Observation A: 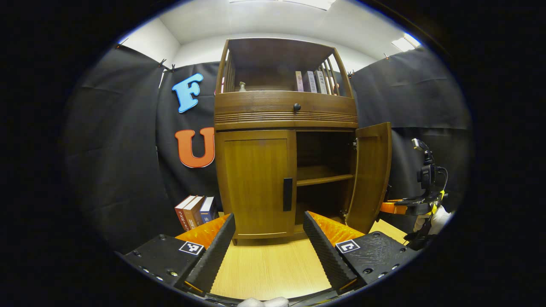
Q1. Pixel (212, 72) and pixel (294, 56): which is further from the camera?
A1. pixel (212, 72)

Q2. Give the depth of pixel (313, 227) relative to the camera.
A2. 11.2 cm

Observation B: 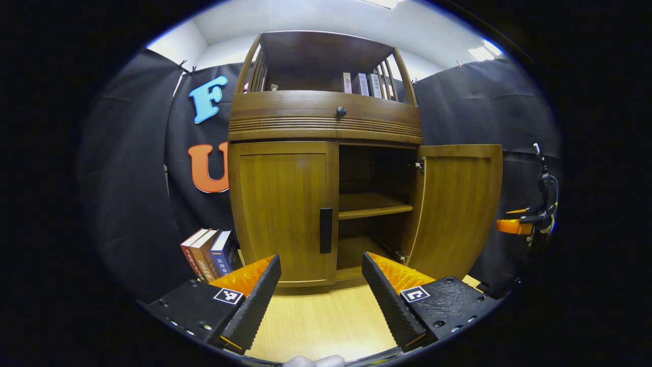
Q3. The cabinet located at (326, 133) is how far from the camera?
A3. 37.3 cm

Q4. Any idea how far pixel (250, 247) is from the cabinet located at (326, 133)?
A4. 40.0 cm

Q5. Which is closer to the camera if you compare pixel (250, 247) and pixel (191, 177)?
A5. pixel (250, 247)

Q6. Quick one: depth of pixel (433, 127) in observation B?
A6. 92.1 cm

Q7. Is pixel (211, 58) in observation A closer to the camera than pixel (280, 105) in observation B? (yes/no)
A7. no

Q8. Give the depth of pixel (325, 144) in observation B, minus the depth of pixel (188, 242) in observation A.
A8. 31.3 cm

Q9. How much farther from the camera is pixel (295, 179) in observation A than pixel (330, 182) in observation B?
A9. 7.4 cm

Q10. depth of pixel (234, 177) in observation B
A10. 35.0 cm

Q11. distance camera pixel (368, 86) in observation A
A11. 86.5 cm

